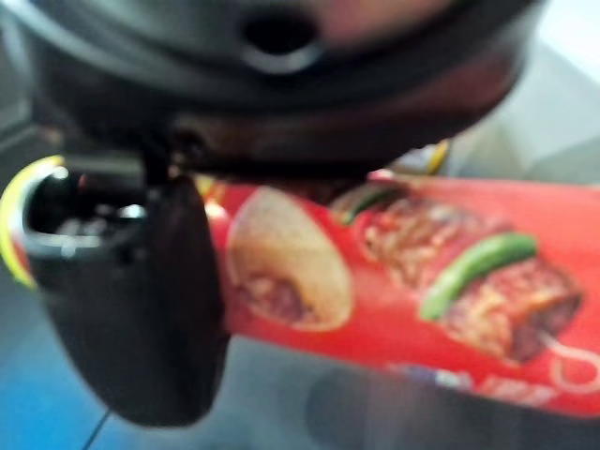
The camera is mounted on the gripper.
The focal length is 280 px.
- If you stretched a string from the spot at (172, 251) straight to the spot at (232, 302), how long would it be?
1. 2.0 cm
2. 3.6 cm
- 2
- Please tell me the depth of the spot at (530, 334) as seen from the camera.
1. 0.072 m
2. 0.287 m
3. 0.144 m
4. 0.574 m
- 1
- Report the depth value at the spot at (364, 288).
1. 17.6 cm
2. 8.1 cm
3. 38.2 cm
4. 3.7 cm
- 2
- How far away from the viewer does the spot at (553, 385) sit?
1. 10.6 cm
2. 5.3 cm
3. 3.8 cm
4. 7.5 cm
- 4
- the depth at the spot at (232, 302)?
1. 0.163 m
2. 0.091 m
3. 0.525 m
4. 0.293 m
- 2
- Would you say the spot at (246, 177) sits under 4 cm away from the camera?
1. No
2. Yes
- 1
